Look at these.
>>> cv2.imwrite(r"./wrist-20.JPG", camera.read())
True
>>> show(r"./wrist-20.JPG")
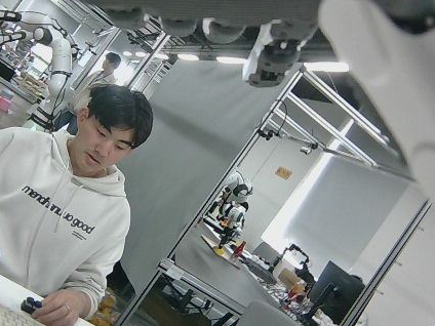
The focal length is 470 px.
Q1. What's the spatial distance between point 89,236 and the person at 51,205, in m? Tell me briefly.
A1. roughly 0.14 m

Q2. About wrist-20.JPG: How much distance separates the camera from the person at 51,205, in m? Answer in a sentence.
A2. It's roughly 1.26 m from the lens.

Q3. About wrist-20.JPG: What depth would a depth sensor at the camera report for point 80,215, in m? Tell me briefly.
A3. Roughly 1.30 m.

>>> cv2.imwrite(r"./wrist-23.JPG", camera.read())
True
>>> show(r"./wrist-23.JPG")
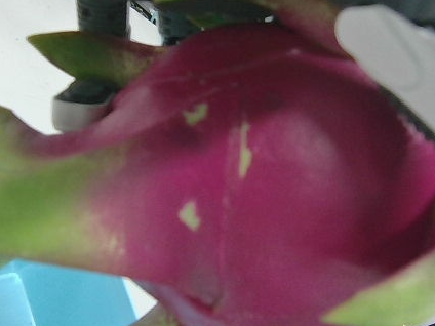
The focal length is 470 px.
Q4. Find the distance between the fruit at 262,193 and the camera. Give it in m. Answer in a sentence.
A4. That's 0.10 m.

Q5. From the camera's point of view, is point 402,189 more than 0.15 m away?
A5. No

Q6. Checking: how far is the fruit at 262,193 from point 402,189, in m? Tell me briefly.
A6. Approximately 0.03 m.

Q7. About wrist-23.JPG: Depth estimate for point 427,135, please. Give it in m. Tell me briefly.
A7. Close to 0.09 m.

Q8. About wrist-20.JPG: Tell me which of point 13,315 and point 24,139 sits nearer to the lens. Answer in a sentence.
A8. Pretty sure it's point 13,315.

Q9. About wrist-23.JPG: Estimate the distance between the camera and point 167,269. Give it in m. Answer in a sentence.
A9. That's 0.10 m.

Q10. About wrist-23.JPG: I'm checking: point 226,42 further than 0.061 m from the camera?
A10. Yes

